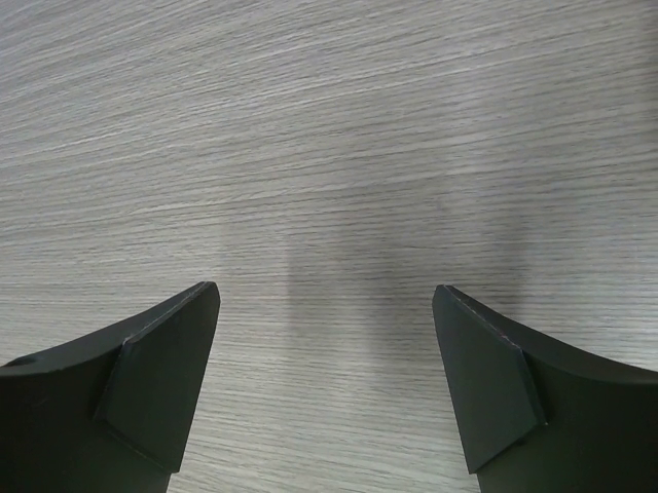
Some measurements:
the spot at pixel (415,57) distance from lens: 7.2in
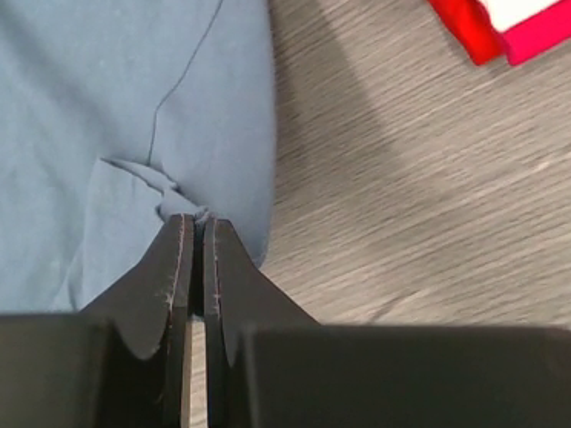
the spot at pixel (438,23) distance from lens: 10.3in
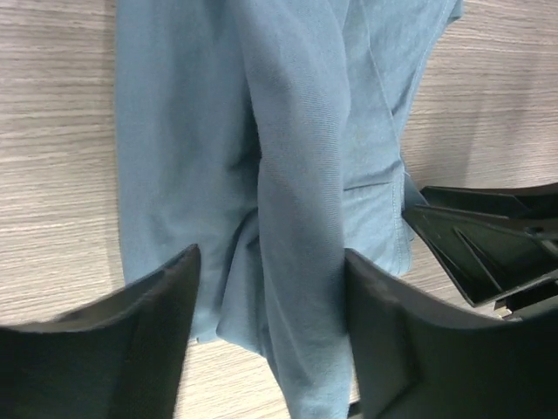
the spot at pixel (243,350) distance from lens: 10.5in
